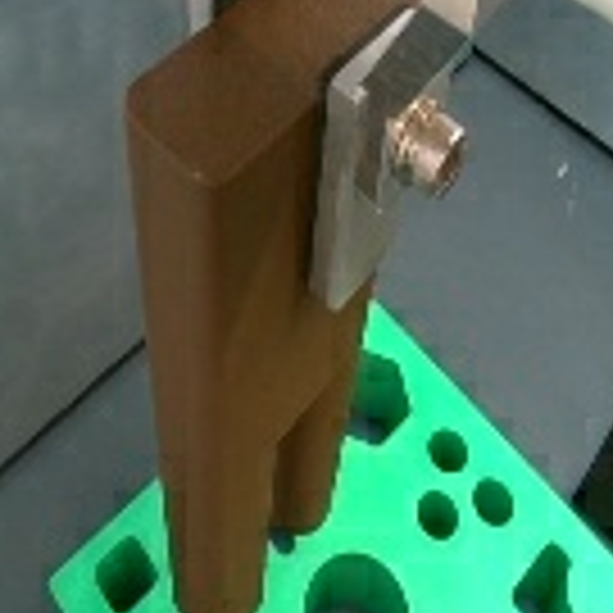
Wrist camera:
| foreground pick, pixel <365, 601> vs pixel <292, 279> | Pixel <292, 279> |
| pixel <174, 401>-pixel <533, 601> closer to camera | Pixel <174, 401> |
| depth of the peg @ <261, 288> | 13.1 centimeters |
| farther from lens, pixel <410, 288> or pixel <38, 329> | Pixel <410, 288> |
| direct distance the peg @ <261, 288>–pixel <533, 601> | 32.6 centimeters |
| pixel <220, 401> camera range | 14.0 centimeters |
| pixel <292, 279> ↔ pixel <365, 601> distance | 28.3 centimeters |
